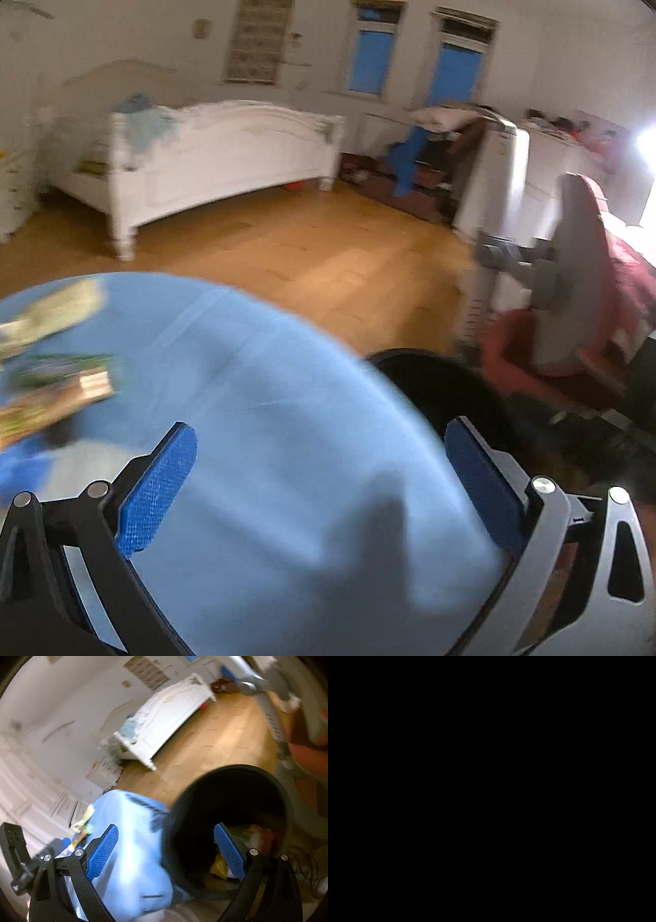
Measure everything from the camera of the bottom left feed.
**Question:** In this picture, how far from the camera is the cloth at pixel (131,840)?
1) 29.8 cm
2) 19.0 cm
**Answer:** 2

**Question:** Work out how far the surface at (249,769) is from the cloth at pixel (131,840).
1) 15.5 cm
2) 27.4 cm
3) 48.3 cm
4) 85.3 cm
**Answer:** 2

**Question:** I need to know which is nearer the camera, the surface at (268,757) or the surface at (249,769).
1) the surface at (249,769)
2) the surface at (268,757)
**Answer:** 1

